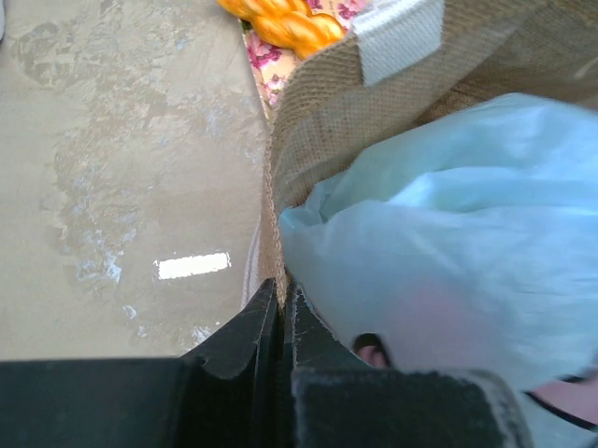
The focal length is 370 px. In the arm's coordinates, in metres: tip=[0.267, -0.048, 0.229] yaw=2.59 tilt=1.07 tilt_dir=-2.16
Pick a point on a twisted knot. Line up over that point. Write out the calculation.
Twisted knot: pixel (285, 23)
Spot straight below the gripper: (280, 301)
Gap right in the picture ≈ 0.001 m
Gap up in the picture ≈ 0.285 m
Picture right, in the arm's axes = (cos(yaw), sin(yaw)) = (cos(2.59), sin(2.59)) = (-0.852, 0.524)
Picture up, in the arm's axes = (-sin(yaw), cos(yaw)) = (-0.524, -0.852)
Move = gap right · picture right + gap up · picture up = 0.001 · (-0.852, 0.524) + 0.285 · (-0.524, -0.852) = (-0.150, -0.242) m
Target = tip + move = (0.267, -0.048) + (-0.150, -0.242) = (0.117, -0.290) m
Distance to move = √((-0.150)² + (-0.242)²) = 0.285 m
Lined up to begin with (within 0.02 m)? 0.285 ≥ 0.02, so no
